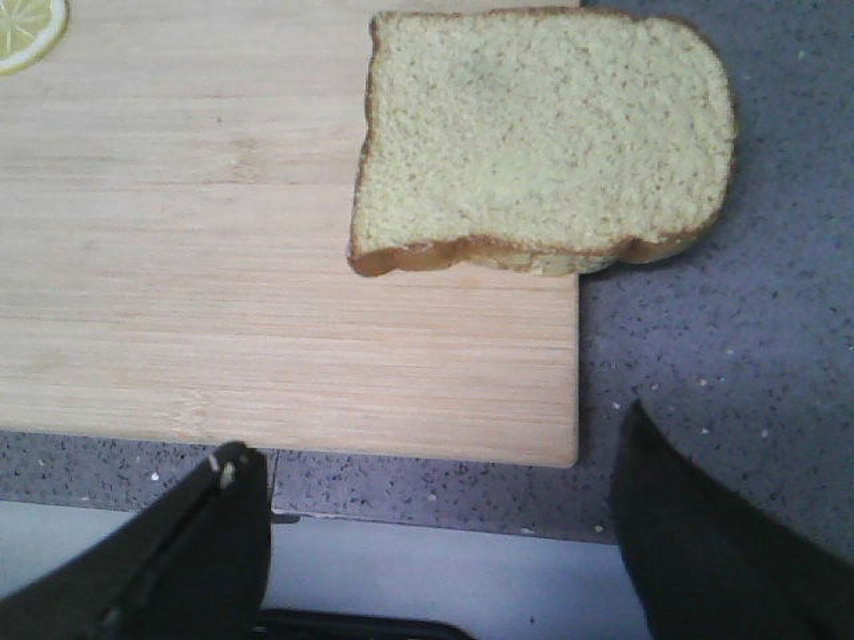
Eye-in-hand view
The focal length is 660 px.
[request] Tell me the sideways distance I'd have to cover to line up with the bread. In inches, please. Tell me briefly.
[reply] I'd say 1.7 in to the right.
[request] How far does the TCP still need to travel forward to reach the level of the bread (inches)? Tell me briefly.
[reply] 6.2 in more.
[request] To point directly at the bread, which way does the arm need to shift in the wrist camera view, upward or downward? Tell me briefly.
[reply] In the picture, up.
